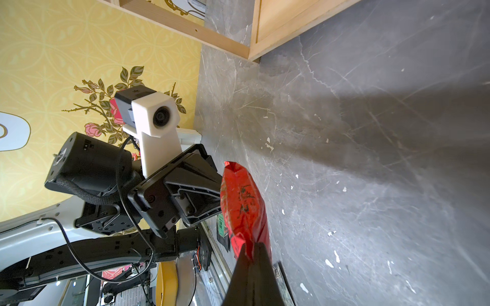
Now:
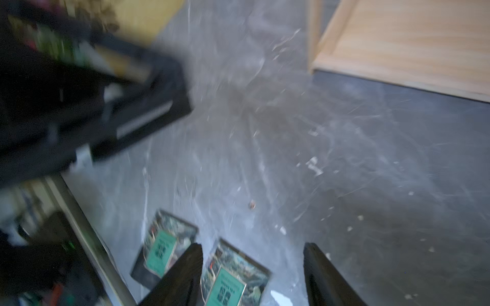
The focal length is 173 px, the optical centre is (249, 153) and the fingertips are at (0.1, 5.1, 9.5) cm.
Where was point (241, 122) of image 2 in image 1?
[234, 130]
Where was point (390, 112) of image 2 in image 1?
[307, 63]
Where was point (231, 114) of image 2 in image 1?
[230, 127]
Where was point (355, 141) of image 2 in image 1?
[288, 109]
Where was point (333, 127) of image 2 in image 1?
[275, 104]
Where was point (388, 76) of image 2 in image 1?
[287, 35]
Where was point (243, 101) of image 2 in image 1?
[233, 112]
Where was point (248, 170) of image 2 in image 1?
[242, 163]
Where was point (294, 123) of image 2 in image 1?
[255, 115]
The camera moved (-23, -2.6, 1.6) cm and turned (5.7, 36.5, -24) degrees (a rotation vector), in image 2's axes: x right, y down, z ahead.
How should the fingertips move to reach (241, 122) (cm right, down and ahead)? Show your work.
Match in image 1: (234, 130)
Lens distortion: small
Corrected for the turn = (234, 130) rotated by (-5.7, -36.5, 24) degrees = (114, 110)
Parallax in x = 114 − 241 = -127 px
Pixels from centre = 114 − 249 = -135 px
Depth = (focal length × move right − pixels from centre × move ahead) / parallax = (173 × (-23) − (-135) × 1.6) / (-127) = (-3979 − (-216)) / (-127) = -3763 / (-127) = 29.6 cm
Right of the camera ≈ -1.5 cm
Down from the camera ≈ -5.0 cm
Offset = (right, down, depth) − fingertips = (-1.5, -5.0, 29.6) − (0.1, 5.1, 9.5) = (-1.6, -10.1, 20.1) cm
Would the fingertips close on that exact spot? no
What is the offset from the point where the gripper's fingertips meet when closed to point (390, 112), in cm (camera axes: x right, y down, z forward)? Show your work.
Match in image 1: (307, 63)
Lens distortion: small
Corrected for the turn = (307, 63) rotated by (-5.7, -36.5, 24) degrees = (222, 94)
Parallax in x = 222 − 390 = -168 px
Pixels from centre = 222 − 249 = -27 px
Depth = (focal length × move right − pixels from centre × move ahead) / parallax = (173 × (-23) − (-27) × 1.6) / (-168) = (-3979 − (-43.2)) / (-168) = -3935.8 / (-168) = 23.4 cm
Right of the camera ≈ 19.0 cm
Down from the camera ≈ -5.3 cm
Offset = (right, down, depth) − fingertips = (19.0, -5.3, 23.4) − (0.1, 5.1, 9.5) = (18.9, -10.4, 13.9) cm
Would the fingertips close on that exact spot? no
